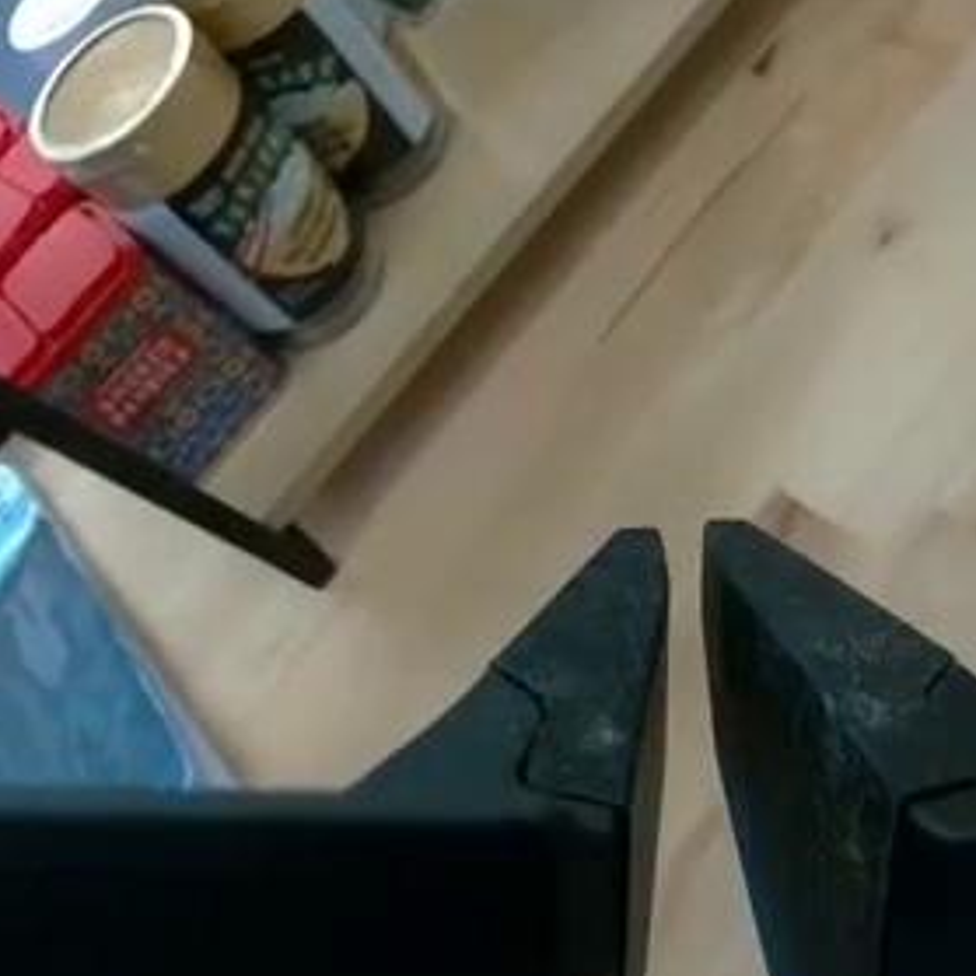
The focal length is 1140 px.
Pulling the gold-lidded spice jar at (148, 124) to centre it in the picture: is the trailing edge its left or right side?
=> Left.
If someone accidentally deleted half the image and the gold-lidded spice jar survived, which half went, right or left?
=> Right.
